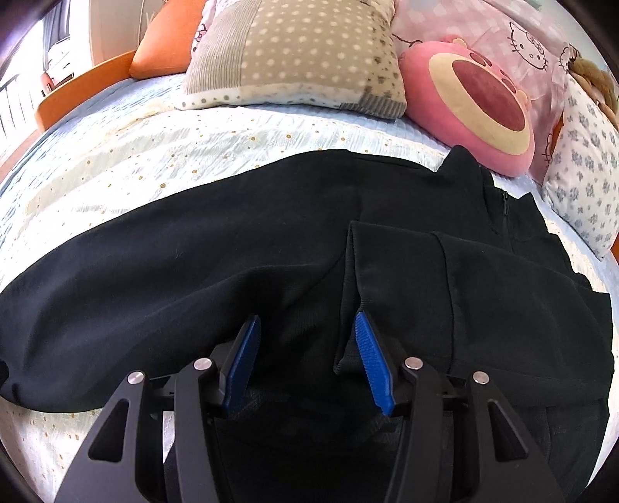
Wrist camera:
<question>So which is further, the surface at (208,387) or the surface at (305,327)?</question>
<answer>the surface at (305,327)</answer>
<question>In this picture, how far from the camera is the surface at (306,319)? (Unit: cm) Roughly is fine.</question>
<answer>approximately 12 centimetres</answer>
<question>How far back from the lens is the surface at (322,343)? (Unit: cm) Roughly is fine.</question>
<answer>approximately 12 centimetres</answer>
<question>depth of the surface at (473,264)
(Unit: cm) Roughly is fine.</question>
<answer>approximately 13 centimetres</answer>
